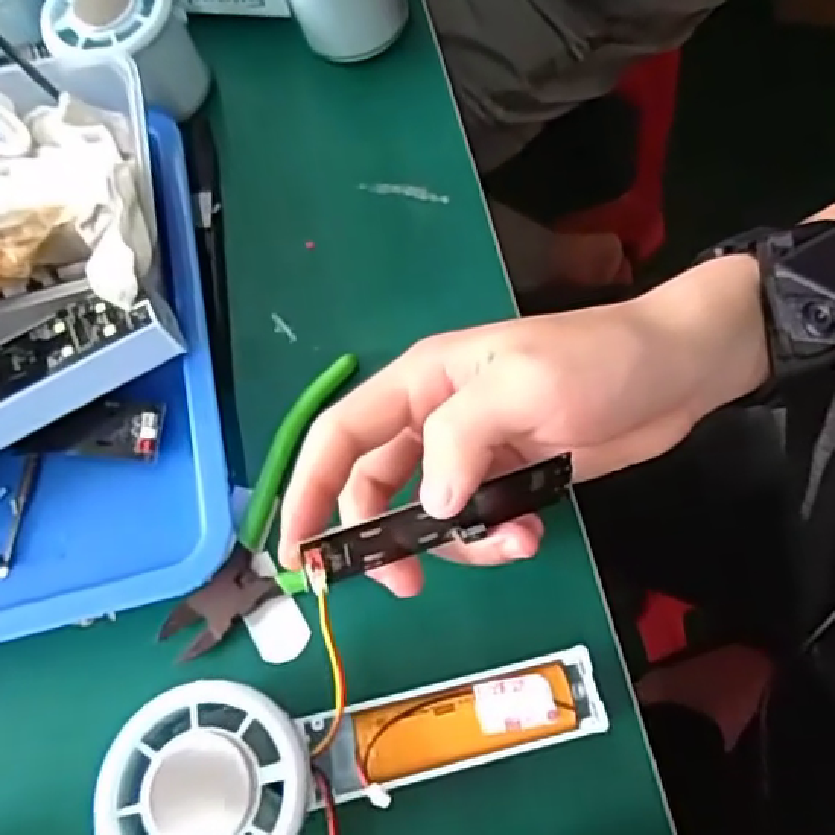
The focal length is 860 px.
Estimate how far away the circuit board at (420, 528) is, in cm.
27.1
